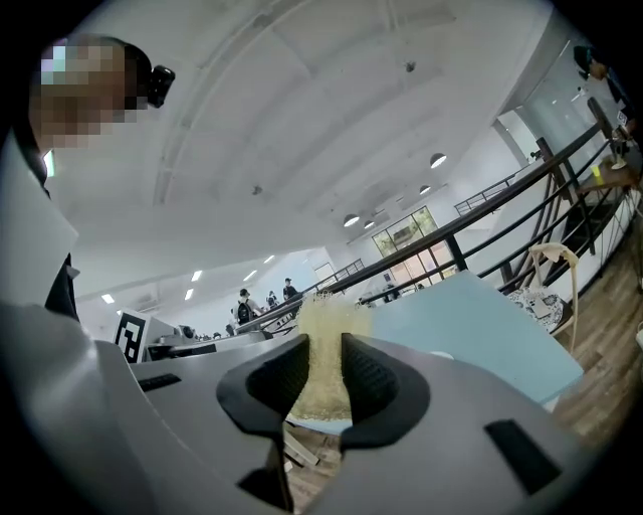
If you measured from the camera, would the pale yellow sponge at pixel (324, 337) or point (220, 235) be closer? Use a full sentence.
Between the pale yellow sponge at pixel (324, 337) and point (220, 235), the lens is nearest to the pale yellow sponge at pixel (324, 337).
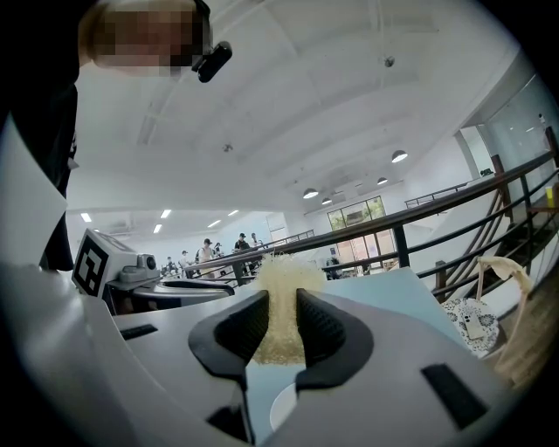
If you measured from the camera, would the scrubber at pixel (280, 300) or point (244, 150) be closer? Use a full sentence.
Between the scrubber at pixel (280, 300) and point (244, 150), the lens is nearest to the scrubber at pixel (280, 300).
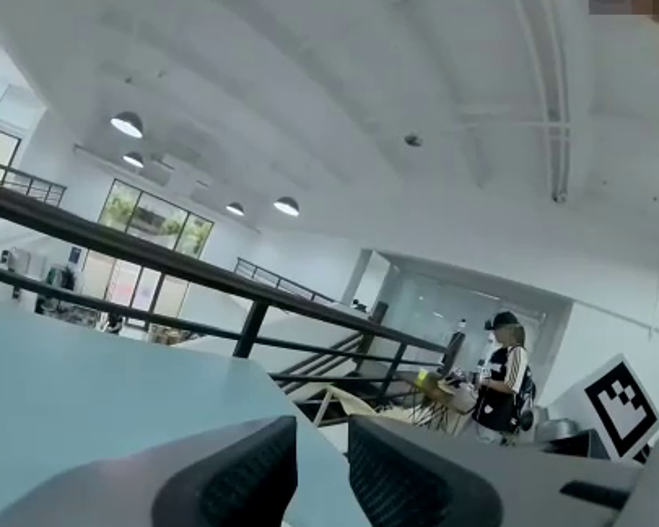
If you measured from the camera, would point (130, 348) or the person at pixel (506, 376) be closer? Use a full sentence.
Between point (130, 348) and the person at pixel (506, 376), the lens is nearest to point (130, 348).
